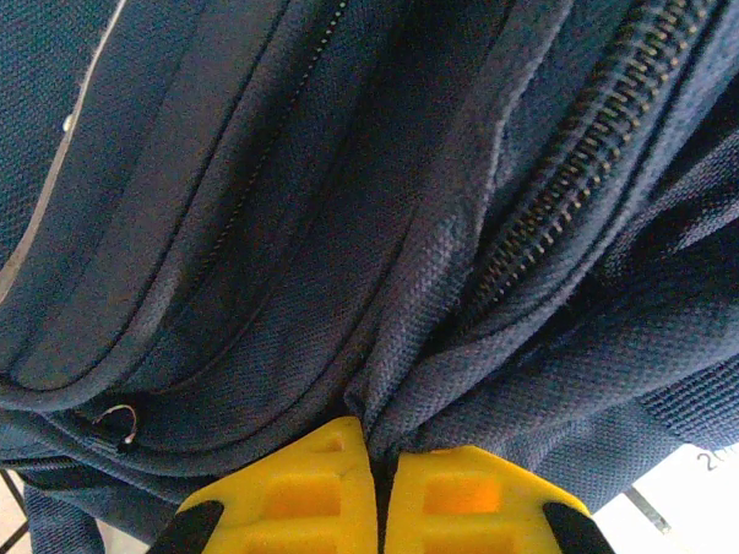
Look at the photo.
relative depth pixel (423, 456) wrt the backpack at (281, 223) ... -22 mm
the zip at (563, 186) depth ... 67 mm
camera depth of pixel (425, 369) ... 75 mm
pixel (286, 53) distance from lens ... 85 mm
